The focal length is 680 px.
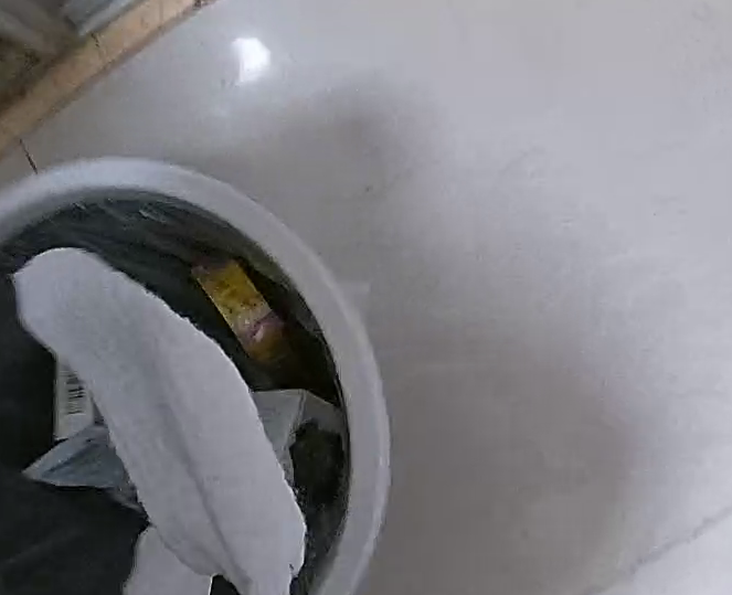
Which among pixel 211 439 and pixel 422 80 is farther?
pixel 422 80

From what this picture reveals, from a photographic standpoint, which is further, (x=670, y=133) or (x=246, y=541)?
(x=670, y=133)

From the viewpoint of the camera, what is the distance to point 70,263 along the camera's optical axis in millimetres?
142

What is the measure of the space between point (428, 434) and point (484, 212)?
0.174 metres

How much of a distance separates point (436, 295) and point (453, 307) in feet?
0.051

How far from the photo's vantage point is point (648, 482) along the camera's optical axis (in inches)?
19.42

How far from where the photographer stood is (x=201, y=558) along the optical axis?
0.380 feet

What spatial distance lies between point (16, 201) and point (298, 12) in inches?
13.70

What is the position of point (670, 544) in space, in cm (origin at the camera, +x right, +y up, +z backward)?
(25.4, -18.5, -48.8)

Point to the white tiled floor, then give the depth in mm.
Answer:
[650, 226], 505 mm

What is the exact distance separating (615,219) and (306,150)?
246mm

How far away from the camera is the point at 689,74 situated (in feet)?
1.663

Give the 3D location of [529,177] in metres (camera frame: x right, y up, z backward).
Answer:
(0.127, 0.095, -0.516)

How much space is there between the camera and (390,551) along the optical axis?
0.508 meters

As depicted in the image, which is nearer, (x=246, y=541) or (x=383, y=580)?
(x=246, y=541)

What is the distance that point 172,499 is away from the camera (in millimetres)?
121

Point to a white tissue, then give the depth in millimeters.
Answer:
[176, 403], 126 millimeters

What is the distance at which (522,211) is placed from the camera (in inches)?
20.29

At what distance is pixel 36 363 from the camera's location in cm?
34.4
